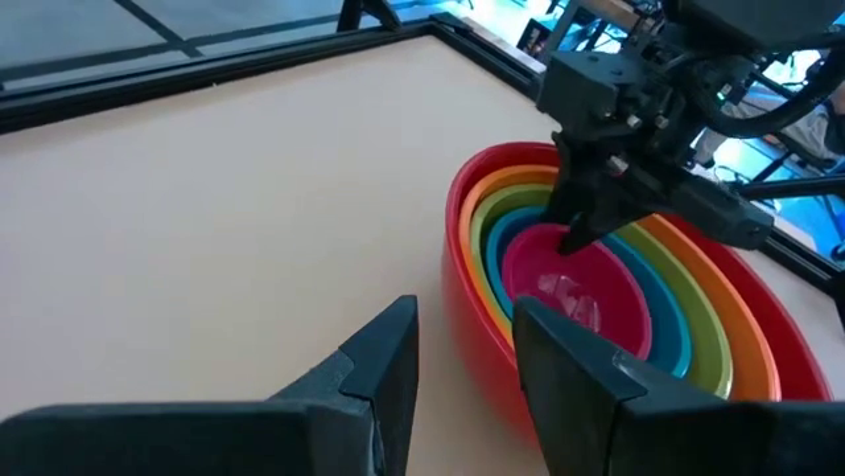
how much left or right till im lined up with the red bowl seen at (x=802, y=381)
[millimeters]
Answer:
224 mm right
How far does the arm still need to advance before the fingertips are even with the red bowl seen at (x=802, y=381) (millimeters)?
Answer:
~123 mm
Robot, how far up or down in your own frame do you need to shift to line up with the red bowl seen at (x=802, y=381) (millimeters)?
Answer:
116 mm down
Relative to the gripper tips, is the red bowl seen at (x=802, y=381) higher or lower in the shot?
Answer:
lower
